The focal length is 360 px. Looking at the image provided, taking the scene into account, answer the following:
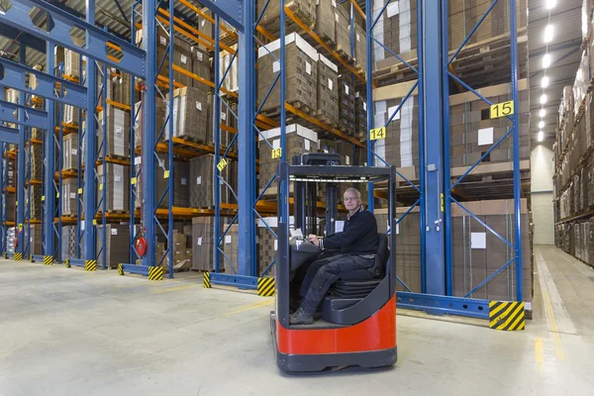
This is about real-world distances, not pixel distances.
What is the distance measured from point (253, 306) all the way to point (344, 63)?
20.9ft

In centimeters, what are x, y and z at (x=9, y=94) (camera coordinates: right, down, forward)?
(-1264, -455, 1588)

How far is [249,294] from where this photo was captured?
6.69m

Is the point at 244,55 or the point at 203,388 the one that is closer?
the point at 203,388

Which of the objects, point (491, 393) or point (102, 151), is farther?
point (102, 151)

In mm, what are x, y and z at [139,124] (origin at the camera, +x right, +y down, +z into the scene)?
(-4285, -2002, 9805)

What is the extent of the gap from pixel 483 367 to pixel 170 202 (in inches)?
284

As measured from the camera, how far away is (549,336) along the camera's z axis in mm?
4125

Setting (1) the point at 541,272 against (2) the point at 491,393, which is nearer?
(2) the point at 491,393

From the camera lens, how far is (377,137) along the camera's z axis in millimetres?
5734

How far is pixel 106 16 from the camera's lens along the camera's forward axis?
47.4 feet

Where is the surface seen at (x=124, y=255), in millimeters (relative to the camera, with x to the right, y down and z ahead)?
(-5301, 1777, 11086)

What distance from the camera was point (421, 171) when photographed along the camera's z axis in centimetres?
532

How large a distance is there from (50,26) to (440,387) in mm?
8898

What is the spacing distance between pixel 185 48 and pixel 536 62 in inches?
587

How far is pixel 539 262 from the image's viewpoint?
487 inches

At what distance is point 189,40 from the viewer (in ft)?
48.5

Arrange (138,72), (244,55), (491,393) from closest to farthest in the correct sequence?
(491,393)
(244,55)
(138,72)

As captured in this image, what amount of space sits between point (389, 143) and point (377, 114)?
1.76 feet

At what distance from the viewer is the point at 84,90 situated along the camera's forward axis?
1105cm

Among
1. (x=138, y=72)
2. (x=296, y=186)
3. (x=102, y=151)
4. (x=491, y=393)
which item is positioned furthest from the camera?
(x=102, y=151)

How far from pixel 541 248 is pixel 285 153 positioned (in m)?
20.1

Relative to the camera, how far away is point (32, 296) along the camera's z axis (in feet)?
22.5
